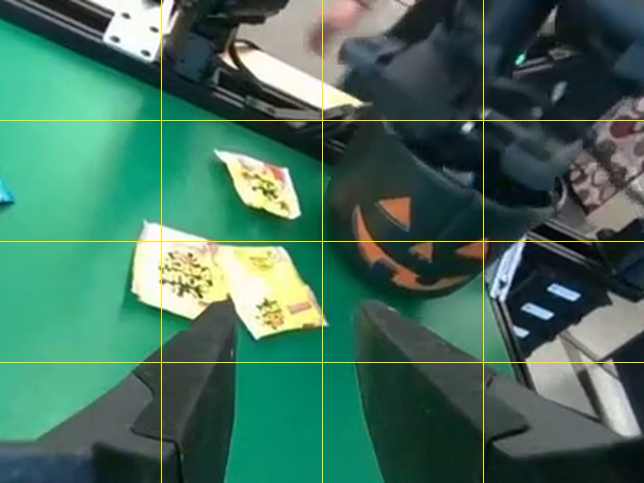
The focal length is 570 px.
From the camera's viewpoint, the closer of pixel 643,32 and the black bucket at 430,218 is pixel 643,32.
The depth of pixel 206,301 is 382 millimetres.
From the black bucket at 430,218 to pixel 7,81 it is 350 millimetres.
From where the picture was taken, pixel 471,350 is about 524 millimetres away.
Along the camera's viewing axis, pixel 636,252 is 753 millimetres out.
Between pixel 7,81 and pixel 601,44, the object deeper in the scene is pixel 7,81.
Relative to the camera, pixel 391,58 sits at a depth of 395 millimetres.
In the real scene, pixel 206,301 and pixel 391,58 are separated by 210 millimetres, point to point.
